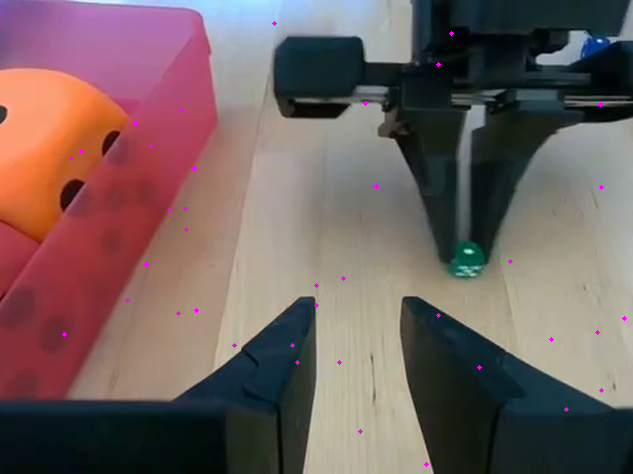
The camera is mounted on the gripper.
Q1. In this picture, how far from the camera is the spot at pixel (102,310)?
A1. ~20.9 centimeters

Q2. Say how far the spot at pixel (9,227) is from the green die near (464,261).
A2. ~20.1 centimeters

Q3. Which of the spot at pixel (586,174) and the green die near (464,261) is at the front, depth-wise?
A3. the green die near (464,261)

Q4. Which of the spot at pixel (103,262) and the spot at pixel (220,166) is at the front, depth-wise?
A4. the spot at pixel (103,262)

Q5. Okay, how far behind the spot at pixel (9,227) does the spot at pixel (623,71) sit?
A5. ~3.2 centimeters

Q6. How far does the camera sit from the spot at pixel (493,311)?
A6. ~21.5 centimeters

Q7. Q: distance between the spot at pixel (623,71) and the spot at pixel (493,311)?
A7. ~12.7 centimeters

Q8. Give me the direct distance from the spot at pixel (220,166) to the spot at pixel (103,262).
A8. ~10.8 centimeters

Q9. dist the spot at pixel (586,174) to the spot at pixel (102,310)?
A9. ~28.9 centimeters

